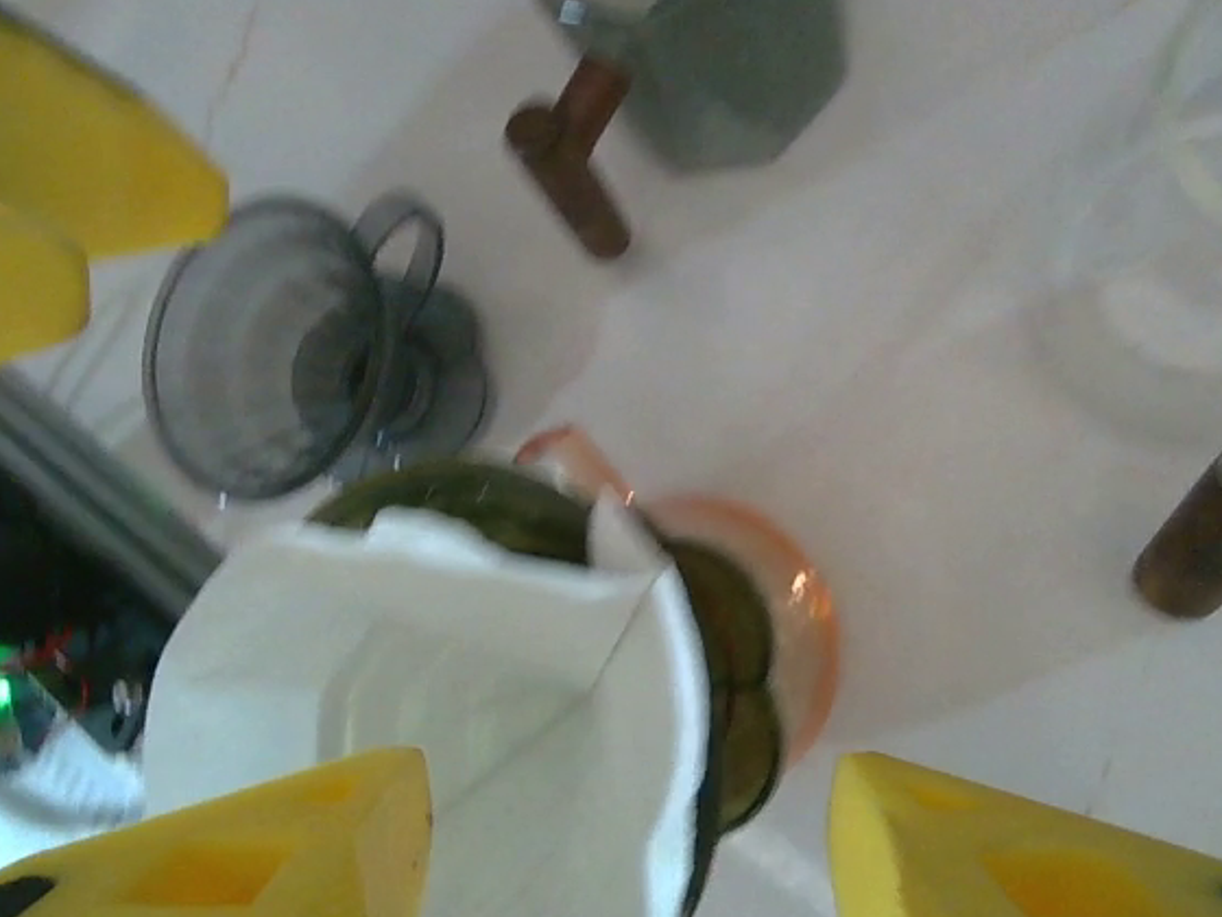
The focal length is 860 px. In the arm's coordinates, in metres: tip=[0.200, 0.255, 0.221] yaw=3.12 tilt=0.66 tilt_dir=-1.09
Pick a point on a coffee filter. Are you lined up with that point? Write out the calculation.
Coffee filter: at (426, 658)
Where the gripper would land if lowered straight down: (703, 740)
Offset right in the picture ≈ -0.069 m
Offset up in the picture ≈ 0.006 m
Picture right, in the arm's axes = (cos(yaw), sin(yaw)) = (cos(3.12), sin(3.12)) = (-1.000, 0.022)
Picture up, in the arm's axes = (-sin(yaw), cos(yaw)) = (-0.022, -1.000)
Move = offset right · picture right + offset up · picture up = -0.069 · (-1.000, 0.022) + 0.006 · (-0.022, -1.000) = (0.069, -0.008) m
Target = tip + move = (0.200, 0.255) + (0.069, -0.008) = (0.269, 0.247) m
Length of the move = √(0.069² + (-0.008)²) = 0.069 m
Lined up (within 0.02 m)? 0.069 ≥ 0.02, so no
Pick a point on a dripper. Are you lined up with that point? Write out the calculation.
Dripper: at (723, 625)
Where the gripper would land if lowered straight down: (703, 740)
Offset right in the picture ≈ -0.018 m (measured in the arm's xy plane; from this camera angle, the point appears right of the landing spot)
Offset up in the picture ≈ 0.011 m
Picture right, in the arm's axes = (cos(yaw), sin(yaw)) = (cos(3.12), sin(3.12)) = (-1.000, 0.022)
Picture up, in the arm's axes = (-sin(yaw), cos(yaw)) = (-0.022, -1.000)
Move = offset right · picture right + offset up · picture up = -0.018 · (-1.000, 0.022) + 0.011 · (-0.022, -1.000) = (0.018, -0.011) m
Target = tip + move = (0.200, 0.255) + (0.018, -0.011) = (0.218, 0.244) m
Length of the move = √(0.018² + (-0.011)²) = 0.021 m
Lined up (within 0.02 m)? 0.021 ≥ 0.02, so no
